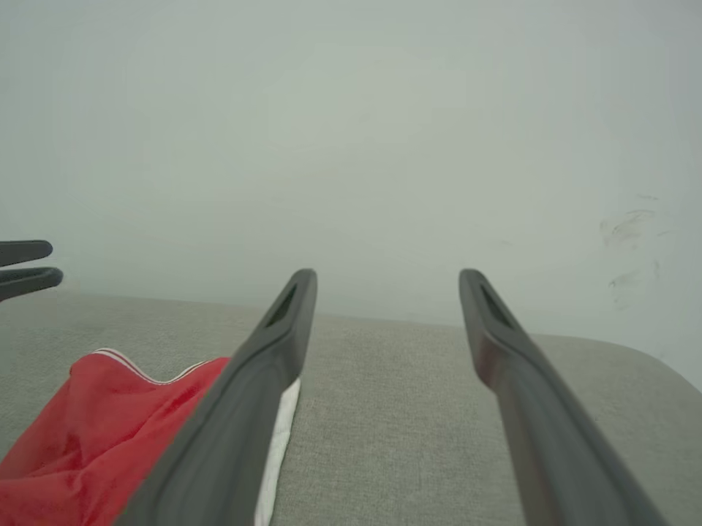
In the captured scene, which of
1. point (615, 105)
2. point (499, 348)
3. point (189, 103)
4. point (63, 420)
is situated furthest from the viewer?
point (189, 103)

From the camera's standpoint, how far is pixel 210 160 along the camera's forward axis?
640 millimetres

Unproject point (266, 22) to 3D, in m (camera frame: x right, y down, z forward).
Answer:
(-0.129, -0.372, 0.549)

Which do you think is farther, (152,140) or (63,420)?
(152,140)

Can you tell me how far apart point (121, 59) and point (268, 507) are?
2.316 feet

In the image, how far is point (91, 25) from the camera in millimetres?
598

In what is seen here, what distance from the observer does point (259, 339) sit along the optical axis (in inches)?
3.37

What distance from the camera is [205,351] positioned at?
0.395 metres

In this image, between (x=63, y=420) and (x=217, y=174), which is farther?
(x=217, y=174)

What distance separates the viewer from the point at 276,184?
0.633 m

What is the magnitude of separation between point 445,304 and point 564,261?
0.221m

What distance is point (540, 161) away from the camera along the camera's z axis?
53.8cm

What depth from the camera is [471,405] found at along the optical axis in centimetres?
32.0

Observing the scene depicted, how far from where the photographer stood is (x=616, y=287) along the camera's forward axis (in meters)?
0.582

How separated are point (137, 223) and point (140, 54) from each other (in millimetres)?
297

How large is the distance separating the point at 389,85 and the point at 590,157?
13.28 inches

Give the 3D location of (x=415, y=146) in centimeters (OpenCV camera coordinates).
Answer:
(10.6, -19.0, 56.8)
